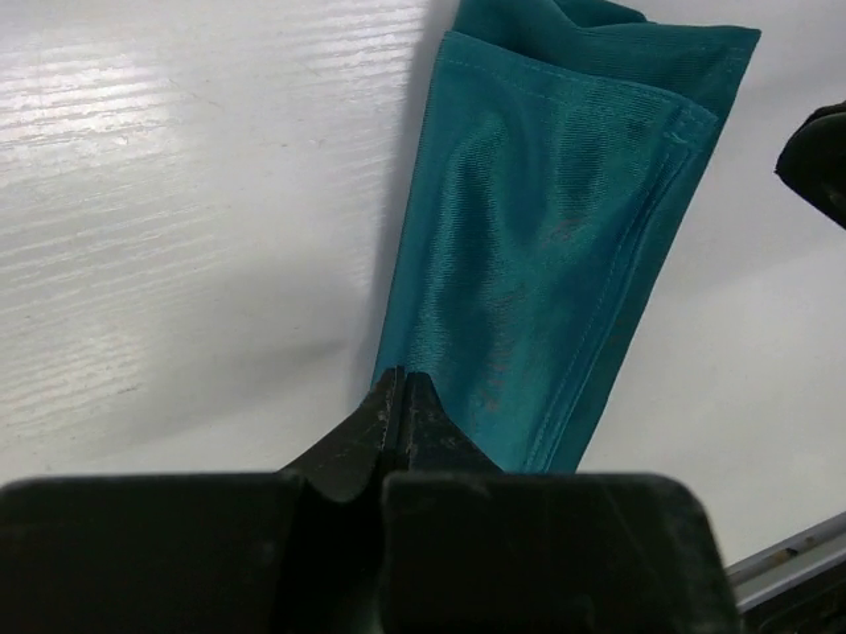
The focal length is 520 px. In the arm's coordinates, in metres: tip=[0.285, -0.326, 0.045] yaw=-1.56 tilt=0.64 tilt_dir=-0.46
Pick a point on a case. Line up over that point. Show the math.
Case: pixel (555, 251)
Going straight down, the gripper lands at: (385, 351)
Error right in the picture ~ 0.054 m
Error up in the picture ~ 0.031 m
Picture right, in the arm's axes = (cos(yaw), sin(yaw)) = (cos(-1.56), sin(-1.56)) = (0.011, -1.000)
Picture up, in the arm's axes = (-sin(yaw), cos(yaw)) = (1.000, 0.011)
Move = error right * picture right + error up * picture up = 0.054 * (0.011, -1.000) + 0.031 * (1.000, 0.011) = (0.032, -0.054) m
Target = tip + move = (0.285, -0.326) + (0.032, -0.054) = (0.317, -0.380) m
Distance to move = sqrt(0.032**2 + (-0.054)**2) = 0.063 m
Lined up to begin with (within 0.02 m)? 0.063 >= 0.02, so no
